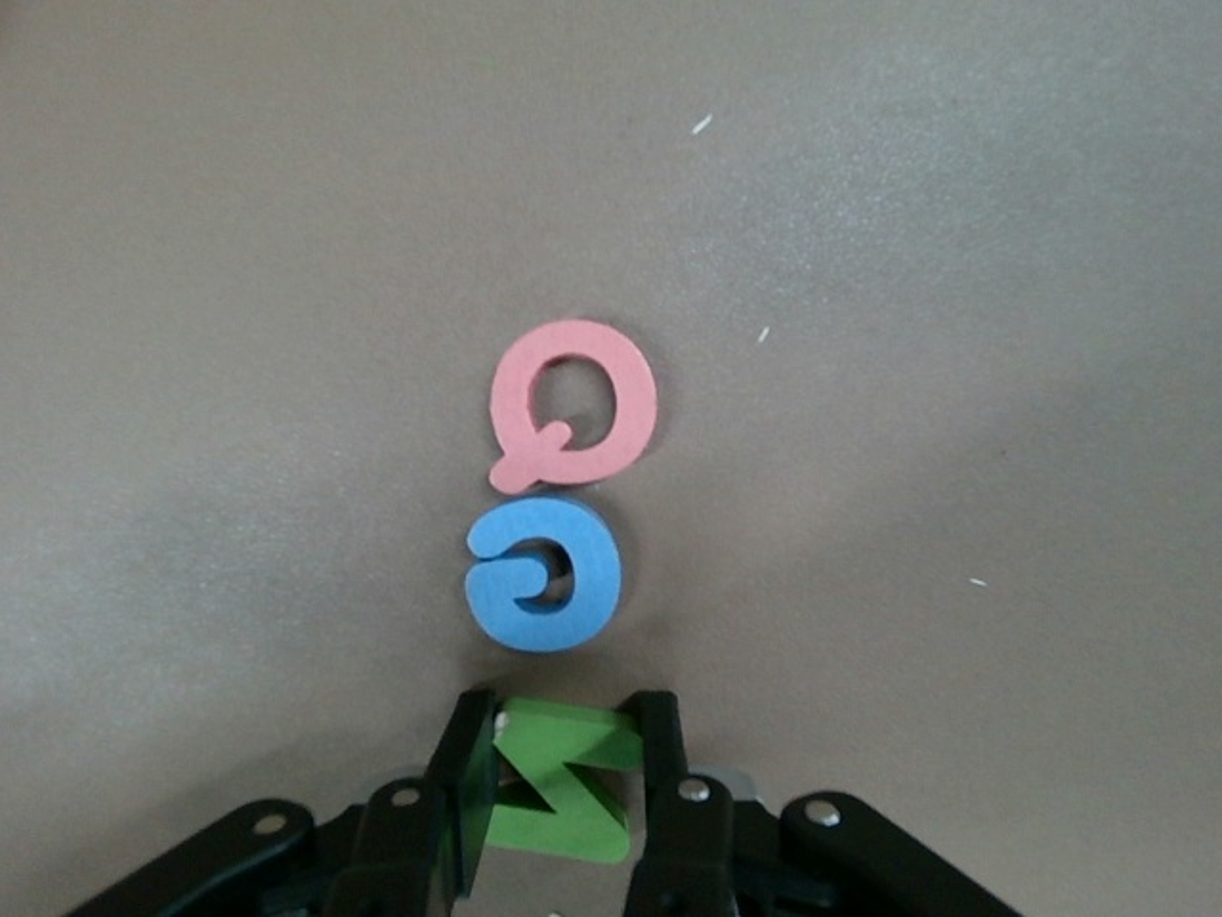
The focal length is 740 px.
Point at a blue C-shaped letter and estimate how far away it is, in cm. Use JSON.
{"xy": [506, 577], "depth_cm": 14.6}
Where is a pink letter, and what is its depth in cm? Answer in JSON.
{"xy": [537, 457], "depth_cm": 14.4}
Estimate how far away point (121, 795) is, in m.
0.159
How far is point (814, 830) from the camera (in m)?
0.104
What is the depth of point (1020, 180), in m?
0.146
